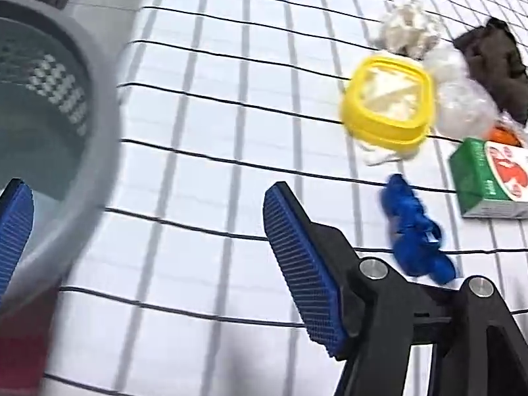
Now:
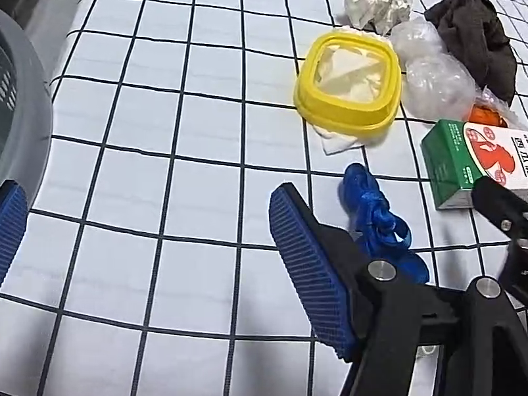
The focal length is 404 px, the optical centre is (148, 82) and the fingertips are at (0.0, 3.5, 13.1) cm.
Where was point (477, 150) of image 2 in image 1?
[497, 166]
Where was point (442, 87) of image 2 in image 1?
[468, 109]
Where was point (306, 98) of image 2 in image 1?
[352, 114]
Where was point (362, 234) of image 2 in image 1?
[402, 234]
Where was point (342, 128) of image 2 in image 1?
[383, 142]
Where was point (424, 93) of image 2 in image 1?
[452, 113]
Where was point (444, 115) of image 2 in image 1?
[469, 134]
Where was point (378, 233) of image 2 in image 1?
[418, 234]
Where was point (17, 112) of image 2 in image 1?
[92, 114]
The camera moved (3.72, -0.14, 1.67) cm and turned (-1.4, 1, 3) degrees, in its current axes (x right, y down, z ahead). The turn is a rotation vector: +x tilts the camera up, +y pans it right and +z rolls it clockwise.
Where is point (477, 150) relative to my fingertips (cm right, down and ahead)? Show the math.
Same point in image 1: (497, 166)
Lens distortion: too large to triangulate
Depth ≈ 18.3 cm
Right of the camera ≈ 20.1 cm
Down from the camera ≈ 4.1 cm
From the fingertips = (right, down, depth) − fingertips = (20.1, 4.1, 18.3) − (0.0, 3.5, 13.1) = (20.1, 0.6, 5.2) cm
Between the fingers? no
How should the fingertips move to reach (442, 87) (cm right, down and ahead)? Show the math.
Same point in image 1: (468, 109)
Lens distortion: too large to triangulate
Depth ≈ 21.3 cm
Right of the camera ≈ 19.2 cm
Down from the camera ≈ 0.3 cm
From the fingertips = (right, down, depth) − fingertips = (19.2, 0.3, 21.3) − (0.0, 3.5, 13.1) = (19.2, -3.2, 8.2) cm
Between the fingers? no
